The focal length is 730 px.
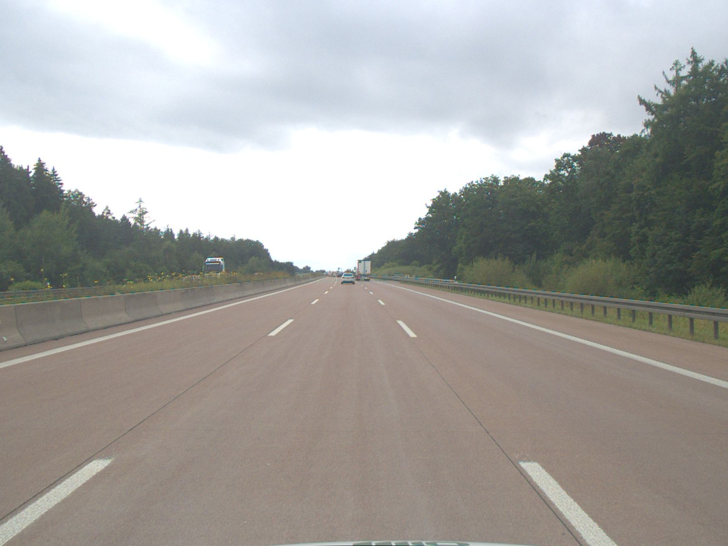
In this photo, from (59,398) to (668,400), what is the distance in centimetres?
744

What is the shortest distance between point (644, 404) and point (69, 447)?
6315 millimetres

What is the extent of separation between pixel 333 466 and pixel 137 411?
305 centimetres

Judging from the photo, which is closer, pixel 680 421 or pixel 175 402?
pixel 680 421

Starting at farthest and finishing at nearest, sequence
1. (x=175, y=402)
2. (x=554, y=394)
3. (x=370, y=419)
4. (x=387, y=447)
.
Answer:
(x=554, y=394) > (x=175, y=402) > (x=370, y=419) > (x=387, y=447)

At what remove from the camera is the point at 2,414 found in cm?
780

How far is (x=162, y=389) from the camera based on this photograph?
9.61 meters

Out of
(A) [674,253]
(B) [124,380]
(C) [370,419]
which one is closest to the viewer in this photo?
(C) [370,419]

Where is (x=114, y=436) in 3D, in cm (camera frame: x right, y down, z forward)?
(-233, 145, 691)

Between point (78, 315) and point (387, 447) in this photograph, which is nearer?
point (387, 447)

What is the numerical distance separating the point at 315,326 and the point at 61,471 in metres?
14.9

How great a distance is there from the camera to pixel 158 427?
729cm

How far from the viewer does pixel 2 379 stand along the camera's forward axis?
10.3 m

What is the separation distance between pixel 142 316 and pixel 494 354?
12910mm

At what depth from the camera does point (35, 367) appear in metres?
11.7

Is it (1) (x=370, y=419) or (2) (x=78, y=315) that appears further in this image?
(2) (x=78, y=315)

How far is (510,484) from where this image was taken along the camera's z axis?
17.5 ft

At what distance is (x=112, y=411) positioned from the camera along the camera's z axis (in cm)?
811

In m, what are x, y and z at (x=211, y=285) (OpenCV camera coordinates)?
(-7.25, 0.59, 35.03)

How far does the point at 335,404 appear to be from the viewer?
8.58 meters

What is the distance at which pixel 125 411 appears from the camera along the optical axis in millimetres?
8113

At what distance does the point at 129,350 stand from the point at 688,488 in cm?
1130

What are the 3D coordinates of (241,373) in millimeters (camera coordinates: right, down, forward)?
(-1844, 1451, 11108)
